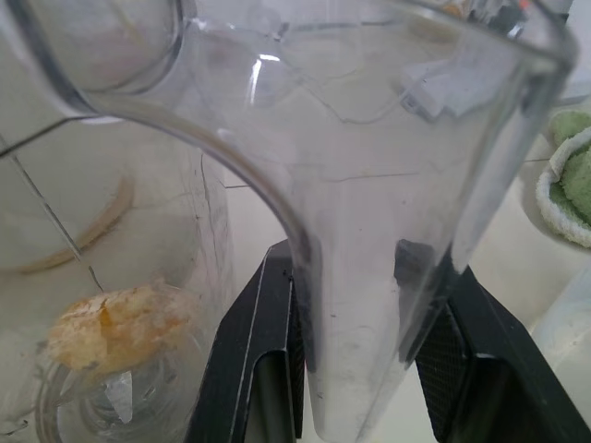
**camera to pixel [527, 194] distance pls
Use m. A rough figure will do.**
0.27 metres.

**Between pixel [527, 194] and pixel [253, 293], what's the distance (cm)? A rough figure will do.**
About 27 centimetres.

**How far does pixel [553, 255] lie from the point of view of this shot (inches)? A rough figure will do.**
About 9 inches from the camera.

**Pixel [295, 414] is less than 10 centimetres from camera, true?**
Yes

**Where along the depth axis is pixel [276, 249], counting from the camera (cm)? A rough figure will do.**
Roughly 8 centimetres.

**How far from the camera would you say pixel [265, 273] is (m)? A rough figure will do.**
Estimated at 0.07 metres.

